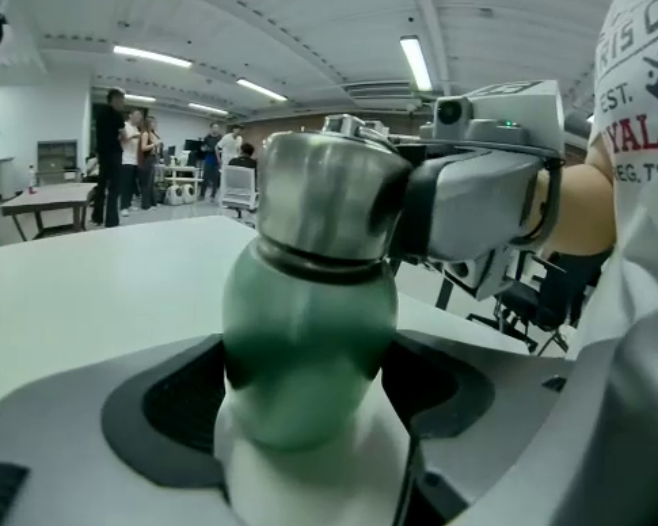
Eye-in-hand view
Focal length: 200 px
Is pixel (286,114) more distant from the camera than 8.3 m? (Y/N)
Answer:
N.
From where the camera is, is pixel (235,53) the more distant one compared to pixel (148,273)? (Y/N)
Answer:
Y.
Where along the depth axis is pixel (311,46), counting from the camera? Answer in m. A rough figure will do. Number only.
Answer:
2.0
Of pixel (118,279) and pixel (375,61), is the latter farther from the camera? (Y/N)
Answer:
Y.
